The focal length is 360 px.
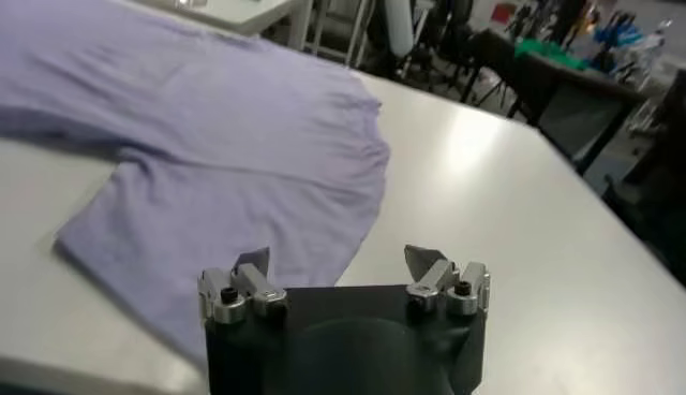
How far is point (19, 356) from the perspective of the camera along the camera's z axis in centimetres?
15.3

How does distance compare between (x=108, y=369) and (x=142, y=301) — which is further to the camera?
(x=142, y=301)

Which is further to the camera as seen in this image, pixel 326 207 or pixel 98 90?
pixel 98 90

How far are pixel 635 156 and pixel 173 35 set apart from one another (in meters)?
4.573

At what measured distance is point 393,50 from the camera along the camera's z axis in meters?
2.204

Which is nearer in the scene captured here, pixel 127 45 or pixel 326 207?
pixel 326 207

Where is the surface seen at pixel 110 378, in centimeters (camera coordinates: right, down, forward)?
(-10.4, 7.8, 15.5)

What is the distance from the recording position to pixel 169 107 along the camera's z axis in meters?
0.353

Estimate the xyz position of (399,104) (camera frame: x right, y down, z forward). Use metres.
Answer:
(0.082, -0.151, 0.555)

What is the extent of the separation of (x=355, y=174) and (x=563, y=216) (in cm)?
24.8

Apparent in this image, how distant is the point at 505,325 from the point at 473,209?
139 millimetres

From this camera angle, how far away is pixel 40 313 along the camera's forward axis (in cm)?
16.9

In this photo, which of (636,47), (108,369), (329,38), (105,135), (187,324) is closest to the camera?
(108,369)

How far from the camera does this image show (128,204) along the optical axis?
0.777ft

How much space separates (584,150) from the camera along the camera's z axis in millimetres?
2215

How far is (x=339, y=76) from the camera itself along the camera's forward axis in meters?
0.571

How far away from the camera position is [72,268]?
0.191 m

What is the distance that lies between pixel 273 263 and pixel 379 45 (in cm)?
254.7

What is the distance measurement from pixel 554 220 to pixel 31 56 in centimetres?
57.2

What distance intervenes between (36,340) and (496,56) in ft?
9.433

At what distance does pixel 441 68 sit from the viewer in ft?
13.058

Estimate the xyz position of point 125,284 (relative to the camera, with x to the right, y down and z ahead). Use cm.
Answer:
(-12.0, 4.5, 19.1)

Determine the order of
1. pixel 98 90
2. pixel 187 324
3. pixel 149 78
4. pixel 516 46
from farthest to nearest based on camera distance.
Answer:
pixel 516 46
pixel 149 78
pixel 98 90
pixel 187 324
